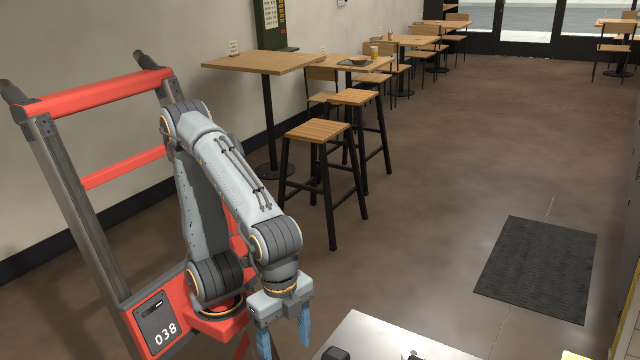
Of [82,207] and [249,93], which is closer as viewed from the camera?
[82,207]

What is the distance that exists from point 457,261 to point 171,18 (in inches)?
111.44

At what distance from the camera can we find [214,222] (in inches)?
46.61

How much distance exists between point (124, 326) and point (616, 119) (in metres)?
5.676

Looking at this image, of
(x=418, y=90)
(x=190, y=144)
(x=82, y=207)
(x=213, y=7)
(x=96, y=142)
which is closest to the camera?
(x=190, y=144)

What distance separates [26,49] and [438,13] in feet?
21.719

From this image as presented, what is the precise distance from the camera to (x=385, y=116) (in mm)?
5698

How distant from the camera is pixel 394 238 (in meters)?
3.271

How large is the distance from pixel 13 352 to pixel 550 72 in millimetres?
7569

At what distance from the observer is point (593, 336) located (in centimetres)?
237.7

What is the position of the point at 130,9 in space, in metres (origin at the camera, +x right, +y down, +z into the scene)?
(-1.376, -1.238, 3.364)

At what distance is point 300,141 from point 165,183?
1634 mm

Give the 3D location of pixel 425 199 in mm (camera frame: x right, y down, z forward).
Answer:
(856, 158, 3760)

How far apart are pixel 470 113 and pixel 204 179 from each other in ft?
16.634

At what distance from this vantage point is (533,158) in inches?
172.51

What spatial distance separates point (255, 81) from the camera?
4.681m

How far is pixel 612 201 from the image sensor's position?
3594mm

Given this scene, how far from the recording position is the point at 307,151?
15.738 ft

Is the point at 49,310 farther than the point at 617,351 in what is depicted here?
Yes

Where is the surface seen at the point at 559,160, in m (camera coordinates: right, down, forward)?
(2.230, -0.182, 4.315)

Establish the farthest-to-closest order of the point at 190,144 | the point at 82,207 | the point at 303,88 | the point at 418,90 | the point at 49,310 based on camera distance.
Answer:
the point at 418,90
the point at 303,88
the point at 49,310
the point at 82,207
the point at 190,144

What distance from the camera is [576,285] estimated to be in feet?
8.934

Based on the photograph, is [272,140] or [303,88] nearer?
[272,140]
